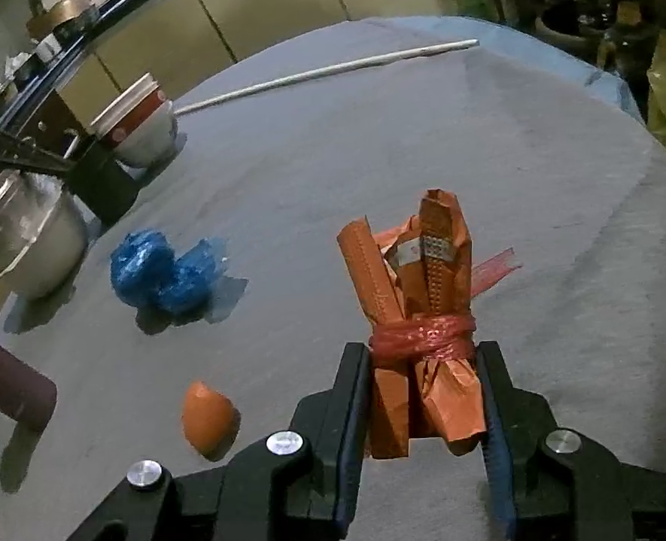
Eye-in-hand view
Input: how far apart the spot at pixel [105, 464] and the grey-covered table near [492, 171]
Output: 40.5 centimetres
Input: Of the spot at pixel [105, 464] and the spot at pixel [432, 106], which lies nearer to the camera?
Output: the spot at pixel [105, 464]
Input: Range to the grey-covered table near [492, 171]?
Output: 33.6 centimetres
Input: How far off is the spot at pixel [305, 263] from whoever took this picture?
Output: 36.9 centimetres
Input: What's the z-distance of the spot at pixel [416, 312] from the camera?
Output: 11.5 centimetres
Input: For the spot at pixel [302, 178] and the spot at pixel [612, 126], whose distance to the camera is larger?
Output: the spot at pixel [302, 178]
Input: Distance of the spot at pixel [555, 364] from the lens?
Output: 23.2 centimetres
